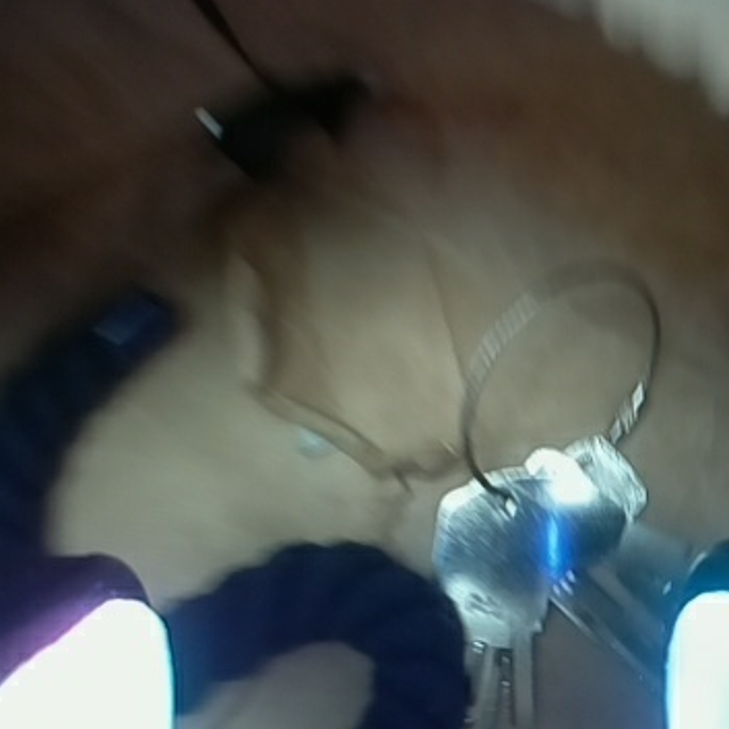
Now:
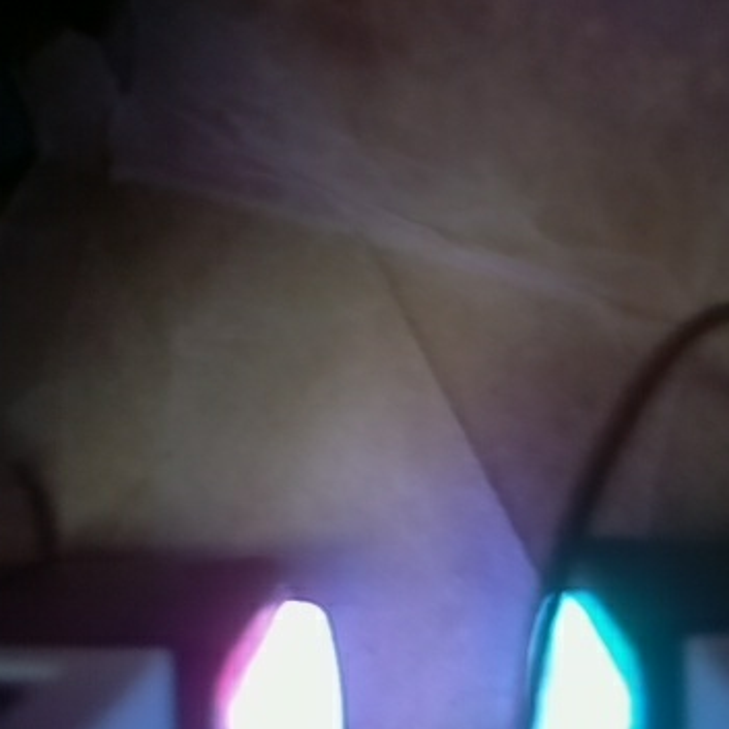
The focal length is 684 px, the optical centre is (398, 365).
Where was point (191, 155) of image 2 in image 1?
[354, 182]
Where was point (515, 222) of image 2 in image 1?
[492, 243]
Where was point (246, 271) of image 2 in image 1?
[366, 239]
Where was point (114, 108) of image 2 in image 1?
[326, 154]
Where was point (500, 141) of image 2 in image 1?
[492, 206]
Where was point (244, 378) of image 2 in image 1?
[355, 286]
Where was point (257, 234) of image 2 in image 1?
[374, 224]
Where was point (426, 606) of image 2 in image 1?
[415, 398]
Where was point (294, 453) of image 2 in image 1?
[371, 323]
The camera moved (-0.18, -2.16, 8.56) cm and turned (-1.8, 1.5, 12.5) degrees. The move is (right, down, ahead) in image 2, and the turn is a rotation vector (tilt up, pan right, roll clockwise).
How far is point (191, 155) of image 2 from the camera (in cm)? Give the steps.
Match in image 1: (354, 182)
Lens distortion: small
Corrected for the turn = (354, 182) rotated by (1.8, -1.5, -12.5) degrees = (294, 174)
Shift in x = 294 - 191 = 103 px
Pixels from centre = 294 - 398 = -104 px
Depth = (focal length · move right - pixels from centre · move ahead) / shift = (684 · (-0.18) - (-104) · 8.56) / 103 = (-123.12 - (-890.24)) / 103 = 767.12 / 103 = 7.4 cm
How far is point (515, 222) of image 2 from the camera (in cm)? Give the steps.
Match in image 1: (492, 243)
Lens distortion: small
Corrected for the turn = (492, 243) rotated by (1.8, -1.5, -12.5) degrees = (443, 206)
Shift in x = 443 - 515 = -72 px
Pixels from centre = 443 - 398 = 45 px
Depth = (focal length · move right - pixels from centre · move ahead) / shift = (684 · (-0.18) - 45 · 8.56) / (-72) = (-123.12 - 385.2) / (-72) = -508.32 / (-72) = 7.1 cm
